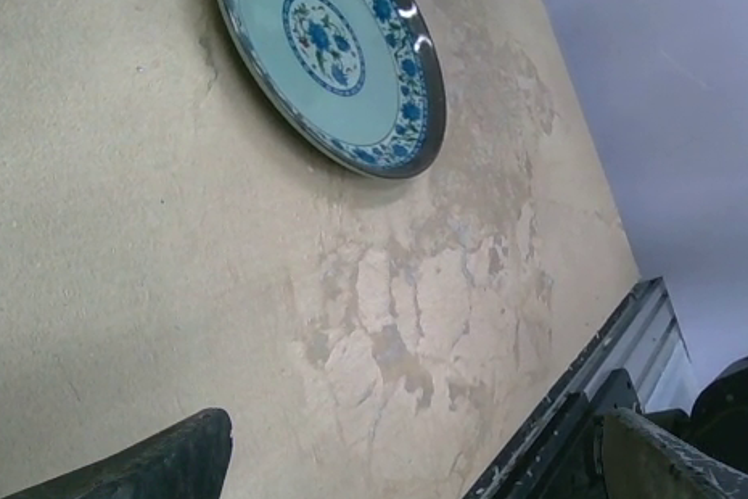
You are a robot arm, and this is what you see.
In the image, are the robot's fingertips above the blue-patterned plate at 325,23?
no

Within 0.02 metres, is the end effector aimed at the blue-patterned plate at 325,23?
no

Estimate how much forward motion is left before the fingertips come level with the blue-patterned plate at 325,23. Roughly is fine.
9 inches

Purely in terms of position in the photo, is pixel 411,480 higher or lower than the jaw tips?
lower

